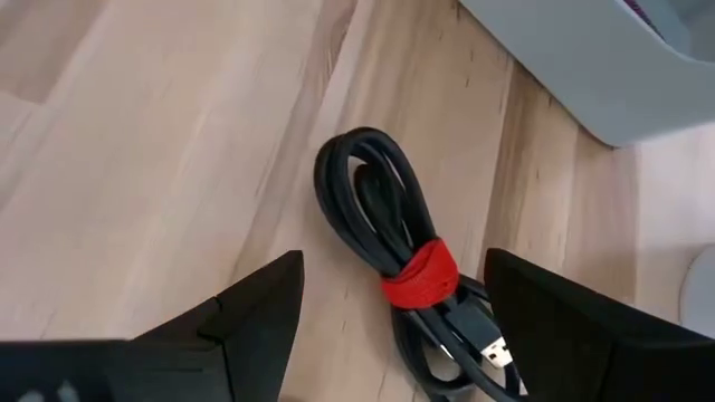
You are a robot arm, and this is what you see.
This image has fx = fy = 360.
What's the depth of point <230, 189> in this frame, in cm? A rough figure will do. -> 14cm
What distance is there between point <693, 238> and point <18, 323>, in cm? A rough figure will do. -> 30cm
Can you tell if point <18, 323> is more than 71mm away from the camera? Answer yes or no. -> yes
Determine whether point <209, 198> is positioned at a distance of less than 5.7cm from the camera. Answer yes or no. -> no
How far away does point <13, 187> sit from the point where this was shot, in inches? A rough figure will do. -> 5in
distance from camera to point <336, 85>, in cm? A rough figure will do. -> 16cm
